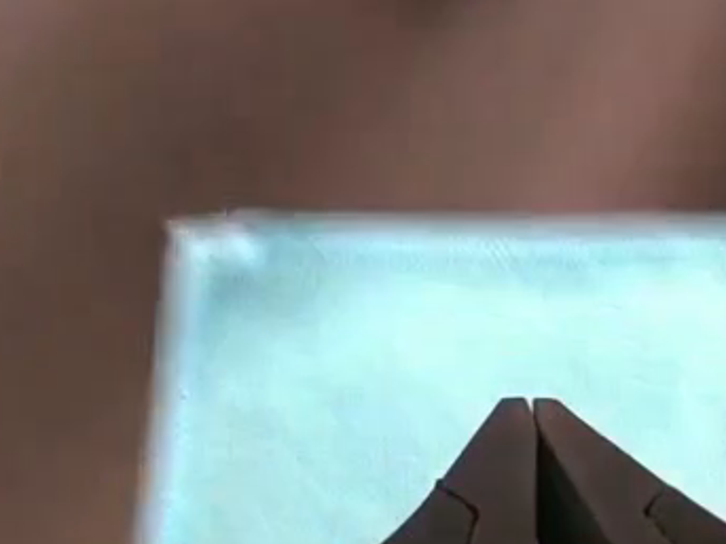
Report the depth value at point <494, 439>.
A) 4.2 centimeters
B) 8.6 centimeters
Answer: B)
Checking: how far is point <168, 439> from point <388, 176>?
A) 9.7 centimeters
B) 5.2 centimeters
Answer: A)
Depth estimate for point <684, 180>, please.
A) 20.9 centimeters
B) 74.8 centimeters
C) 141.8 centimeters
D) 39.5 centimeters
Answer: A)
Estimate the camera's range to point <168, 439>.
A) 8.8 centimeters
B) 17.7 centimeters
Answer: B)
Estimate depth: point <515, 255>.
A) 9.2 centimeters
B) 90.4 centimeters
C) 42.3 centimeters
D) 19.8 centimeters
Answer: D)
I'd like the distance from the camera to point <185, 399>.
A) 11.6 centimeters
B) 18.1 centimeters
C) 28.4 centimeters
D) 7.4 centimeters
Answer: B)
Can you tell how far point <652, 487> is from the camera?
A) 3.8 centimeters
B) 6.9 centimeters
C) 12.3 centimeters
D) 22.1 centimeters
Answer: B)
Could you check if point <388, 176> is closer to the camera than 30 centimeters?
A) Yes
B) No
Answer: A)
